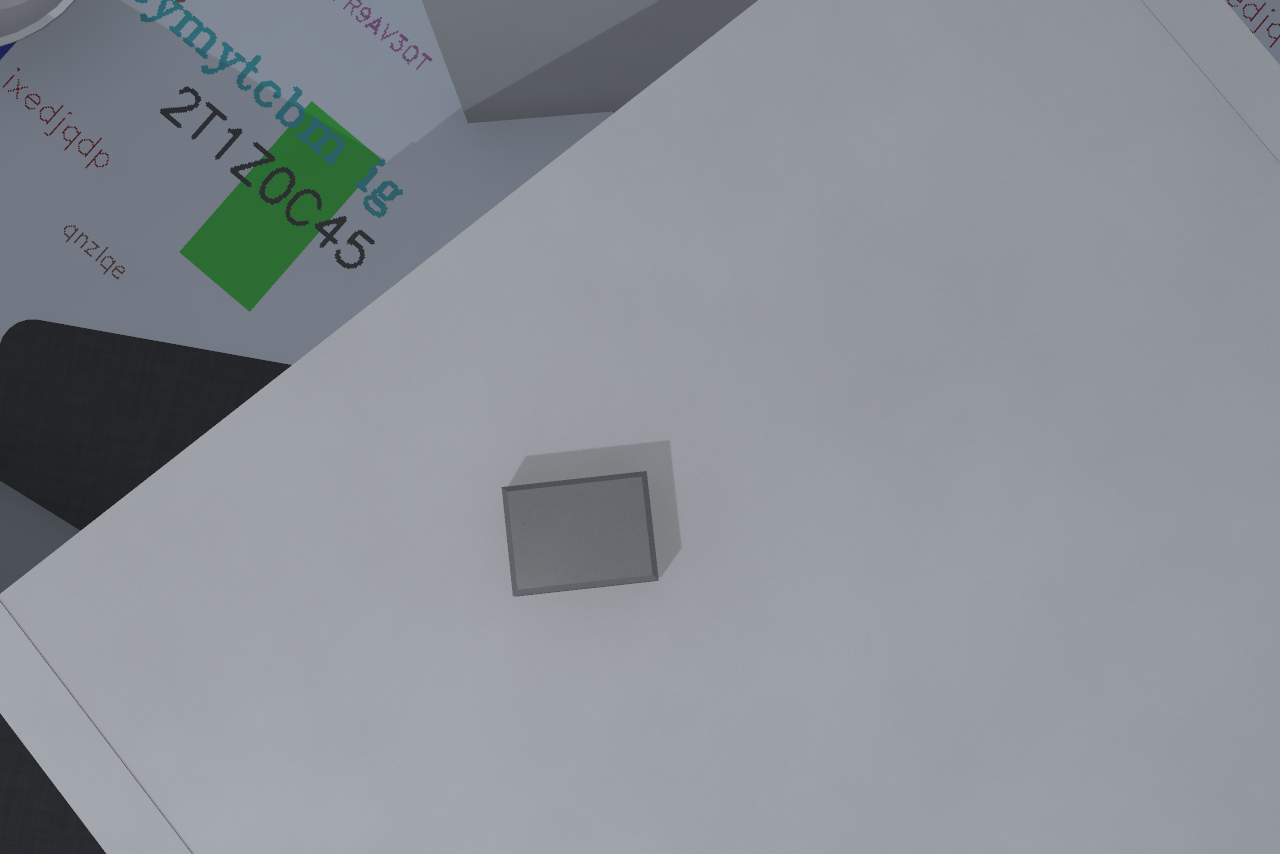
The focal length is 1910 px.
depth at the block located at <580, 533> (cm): 44
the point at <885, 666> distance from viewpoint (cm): 45
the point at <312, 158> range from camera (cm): 73
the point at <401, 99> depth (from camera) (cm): 73
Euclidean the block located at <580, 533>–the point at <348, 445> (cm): 6
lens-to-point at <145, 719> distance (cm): 45
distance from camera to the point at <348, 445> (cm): 45
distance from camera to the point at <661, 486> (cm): 45
